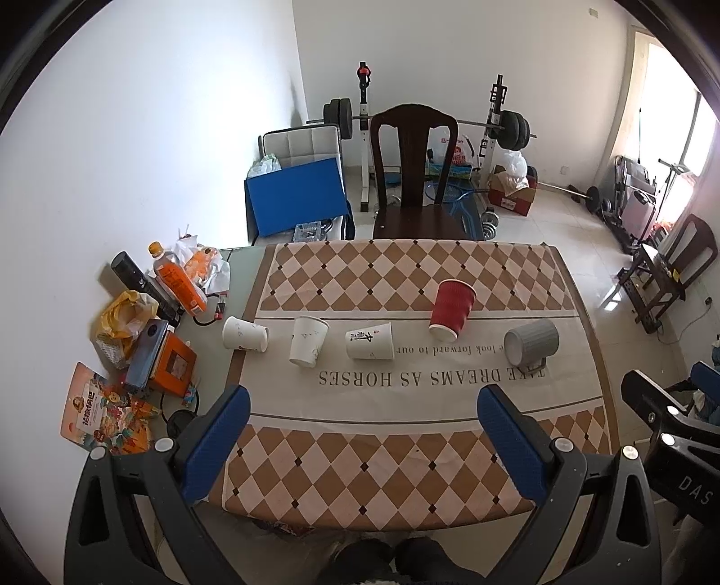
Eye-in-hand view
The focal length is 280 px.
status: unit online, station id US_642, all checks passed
So how far is point (438, 134) from the red ribbed cup located at (452, 310)? Answer: roughly 185.6 cm
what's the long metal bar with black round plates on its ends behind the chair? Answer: it's a barbell on a rack.
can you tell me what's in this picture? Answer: a robot's view of a table with a diamond-patterned cloth and a row of cups on it, with clutter to the left and a wooden chair and barbell behind.
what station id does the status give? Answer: US_642
What distance is the white paper cup located at (245, 334) from the camera at? Answer: roughly 54.9 cm
What's the depth of the worktop located at (234, 266) in this frame? Answer: roughly 74.9 cm
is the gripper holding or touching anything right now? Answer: no, nothing
